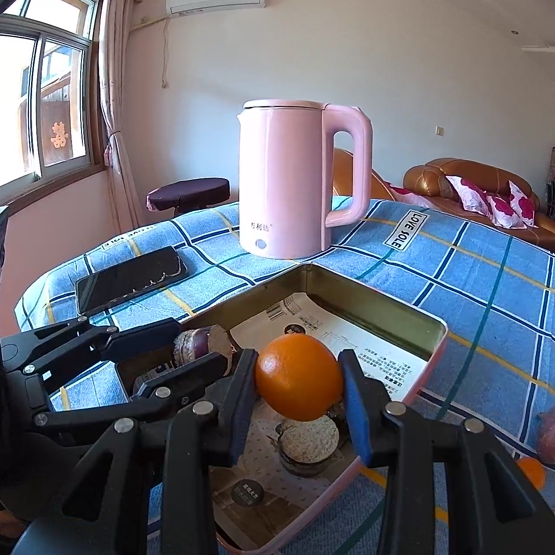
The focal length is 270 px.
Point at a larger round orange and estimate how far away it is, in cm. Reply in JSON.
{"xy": [297, 373], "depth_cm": 9.9}
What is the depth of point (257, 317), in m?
0.24
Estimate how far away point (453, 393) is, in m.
0.18
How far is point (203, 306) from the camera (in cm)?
26.7
